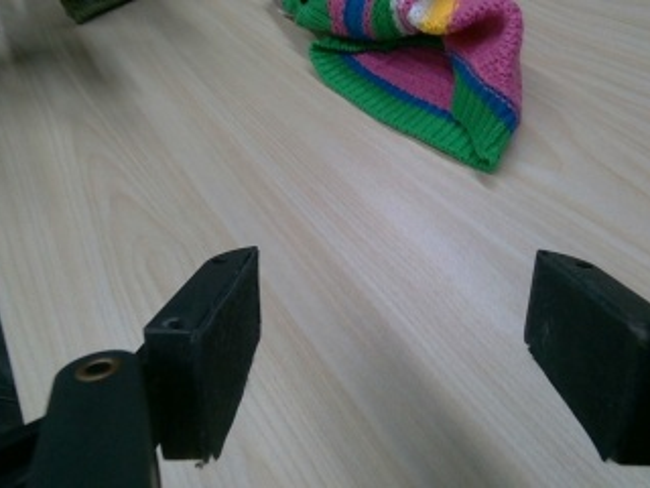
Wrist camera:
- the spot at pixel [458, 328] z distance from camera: 15.9 cm
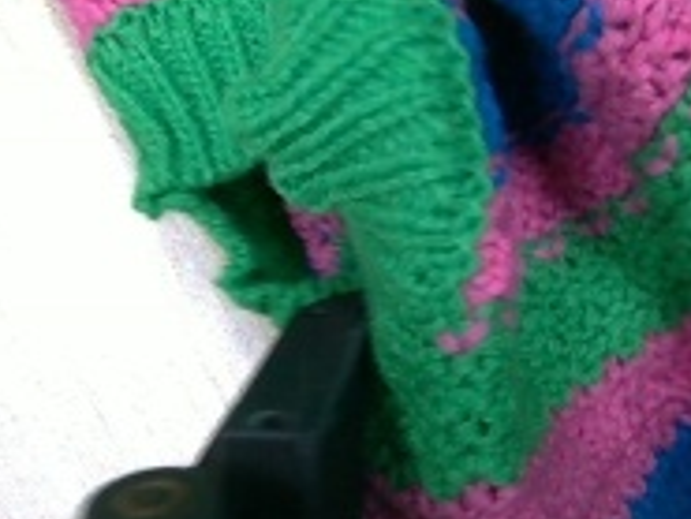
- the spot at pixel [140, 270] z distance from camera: 12.0 cm
